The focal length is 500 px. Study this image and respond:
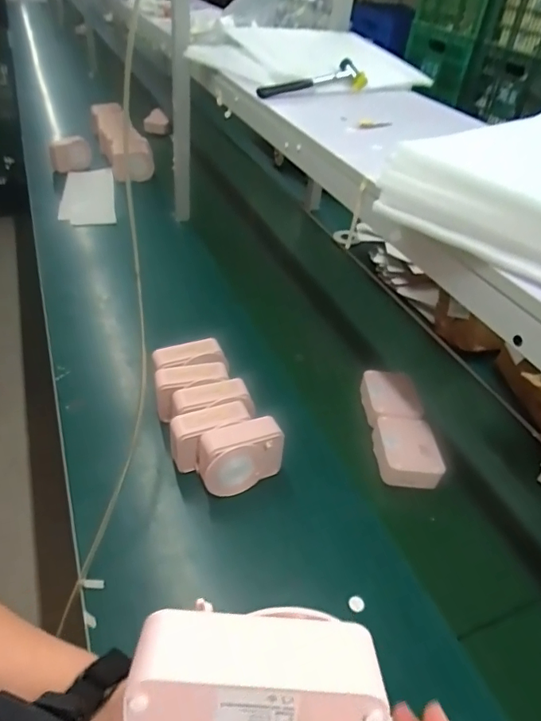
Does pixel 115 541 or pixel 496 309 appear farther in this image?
pixel 115 541

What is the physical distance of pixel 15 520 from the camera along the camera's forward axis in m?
1.772

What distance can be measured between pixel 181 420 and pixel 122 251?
73.6cm

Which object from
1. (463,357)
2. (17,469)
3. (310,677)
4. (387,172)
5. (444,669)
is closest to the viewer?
(310,677)

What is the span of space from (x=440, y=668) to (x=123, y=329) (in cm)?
82.0

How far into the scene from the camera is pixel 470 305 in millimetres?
591

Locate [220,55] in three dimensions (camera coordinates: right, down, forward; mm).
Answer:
(-107, -659, 1079)

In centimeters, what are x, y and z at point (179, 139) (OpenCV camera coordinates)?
(-22.5, -54.5, 123.3)

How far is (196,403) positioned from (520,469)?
62.6cm

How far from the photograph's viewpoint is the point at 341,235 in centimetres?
142.9

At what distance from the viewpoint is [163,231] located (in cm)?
139.2

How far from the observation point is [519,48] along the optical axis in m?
1.620

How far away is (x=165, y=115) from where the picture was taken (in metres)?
1.920

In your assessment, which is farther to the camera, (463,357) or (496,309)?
(463,357)

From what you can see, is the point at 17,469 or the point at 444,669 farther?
the point at 17,469

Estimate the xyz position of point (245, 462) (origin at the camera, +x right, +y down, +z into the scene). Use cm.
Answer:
(-3.8, 15.5, 75.9)

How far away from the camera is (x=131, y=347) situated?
1.014 meters

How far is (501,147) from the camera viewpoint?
625mm

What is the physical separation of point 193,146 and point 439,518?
1396 millimetres

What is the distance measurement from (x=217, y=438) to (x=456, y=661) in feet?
1.404

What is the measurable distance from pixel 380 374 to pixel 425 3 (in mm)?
1590

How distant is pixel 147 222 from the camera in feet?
4.612

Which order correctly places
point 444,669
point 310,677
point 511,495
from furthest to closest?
point 511,495
point 444,669
point 310,677
